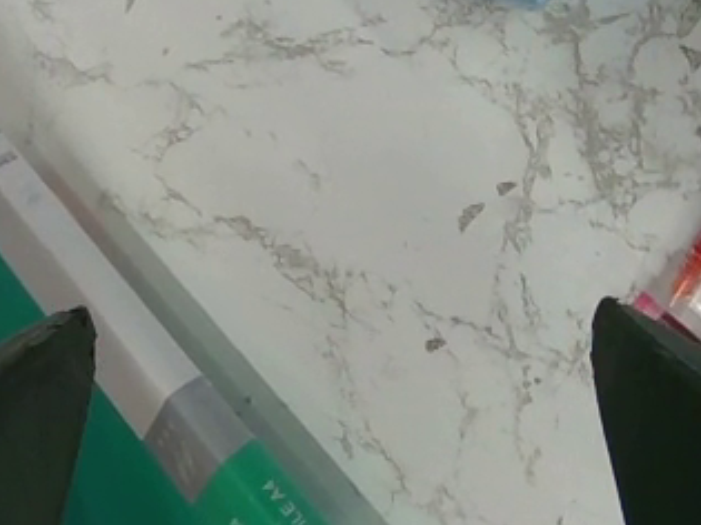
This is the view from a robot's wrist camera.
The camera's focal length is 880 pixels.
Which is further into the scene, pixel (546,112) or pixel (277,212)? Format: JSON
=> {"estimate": "pixel (277,212)"}
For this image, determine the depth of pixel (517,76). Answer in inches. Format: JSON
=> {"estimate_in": 14.5}
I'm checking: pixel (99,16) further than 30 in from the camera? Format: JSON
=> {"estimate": false}
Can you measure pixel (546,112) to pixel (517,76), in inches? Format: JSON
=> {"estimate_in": 0.8}
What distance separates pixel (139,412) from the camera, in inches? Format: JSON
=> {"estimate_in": 17.3}
